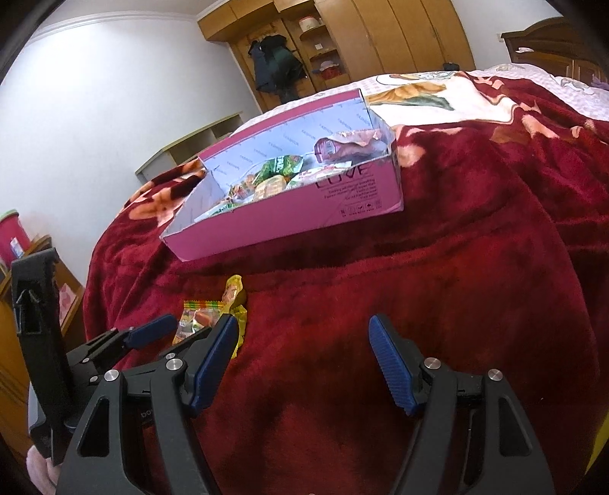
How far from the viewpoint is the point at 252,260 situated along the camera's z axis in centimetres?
22.6

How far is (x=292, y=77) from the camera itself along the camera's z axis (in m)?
2.50

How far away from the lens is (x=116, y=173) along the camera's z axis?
1.15 metres

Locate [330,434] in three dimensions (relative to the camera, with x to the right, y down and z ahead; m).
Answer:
(0.012, 0.085, 0.088)

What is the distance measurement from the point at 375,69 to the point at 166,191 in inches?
106.11

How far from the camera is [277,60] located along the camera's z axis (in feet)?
7.46

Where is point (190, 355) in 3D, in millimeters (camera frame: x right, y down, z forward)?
(-44, 38, 77)

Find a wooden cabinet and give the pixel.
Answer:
(7, 342)

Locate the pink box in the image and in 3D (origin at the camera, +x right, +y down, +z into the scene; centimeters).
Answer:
(289, 213), at (-1.4, -3.7, 20.0)

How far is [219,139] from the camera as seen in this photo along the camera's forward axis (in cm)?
172.7

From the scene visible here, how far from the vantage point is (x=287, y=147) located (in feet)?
1.04

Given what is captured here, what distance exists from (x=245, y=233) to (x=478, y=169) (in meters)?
0.22

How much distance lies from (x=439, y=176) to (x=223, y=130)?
7.084 feet

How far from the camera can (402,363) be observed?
72 mm

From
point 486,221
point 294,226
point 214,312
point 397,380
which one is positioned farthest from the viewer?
point 294,226

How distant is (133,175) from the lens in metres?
1.29

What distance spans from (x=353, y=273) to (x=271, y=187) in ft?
0.49

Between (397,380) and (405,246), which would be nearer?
(397,380)

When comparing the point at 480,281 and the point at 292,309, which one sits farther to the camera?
the point at 292,309
